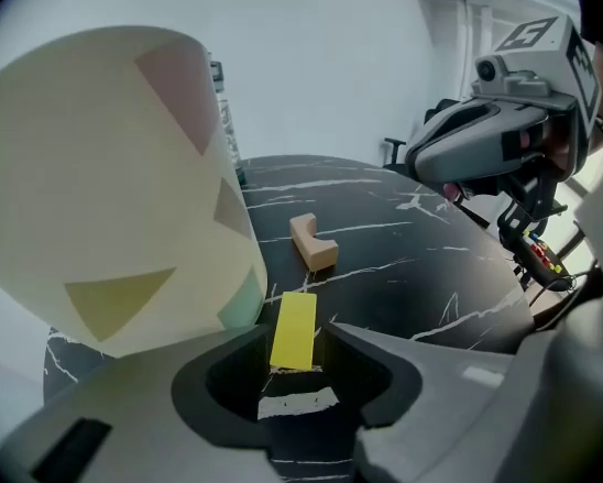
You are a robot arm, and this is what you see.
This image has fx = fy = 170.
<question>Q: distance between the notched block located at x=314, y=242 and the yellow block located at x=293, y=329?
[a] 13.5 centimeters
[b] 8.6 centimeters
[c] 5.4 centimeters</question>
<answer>b</answer>
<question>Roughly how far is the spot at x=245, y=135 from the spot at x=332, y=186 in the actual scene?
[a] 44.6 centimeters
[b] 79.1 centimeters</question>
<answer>a</answer>
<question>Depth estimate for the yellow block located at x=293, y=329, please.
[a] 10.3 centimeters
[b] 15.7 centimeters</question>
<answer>a</answer>
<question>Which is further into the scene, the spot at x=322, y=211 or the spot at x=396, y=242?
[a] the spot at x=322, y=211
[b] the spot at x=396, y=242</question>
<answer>a</answer>
